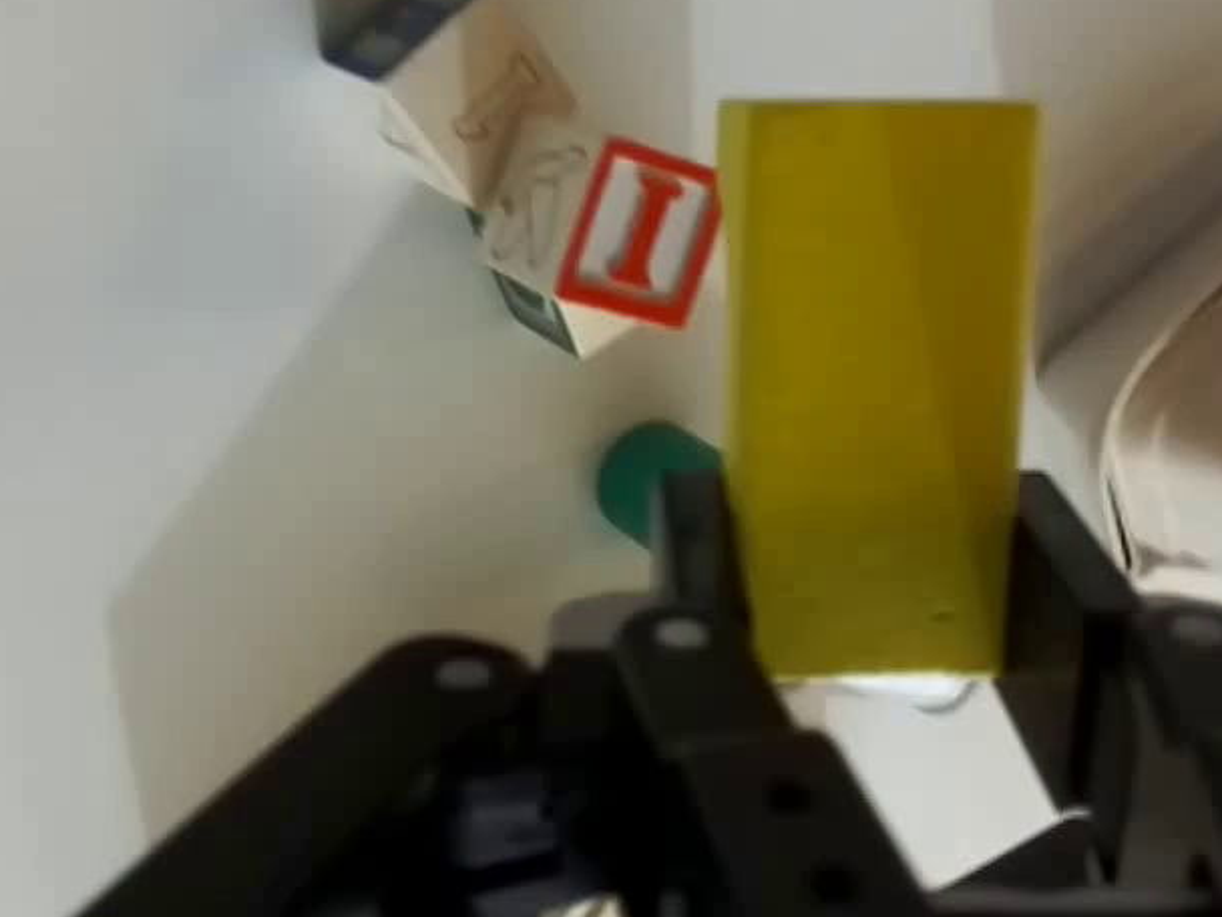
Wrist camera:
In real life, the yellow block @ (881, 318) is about 59 mm long.
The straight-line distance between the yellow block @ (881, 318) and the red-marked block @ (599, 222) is 116 mm.
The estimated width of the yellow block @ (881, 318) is 29 mm.
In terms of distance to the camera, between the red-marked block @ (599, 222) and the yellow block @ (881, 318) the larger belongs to the red-marked block.
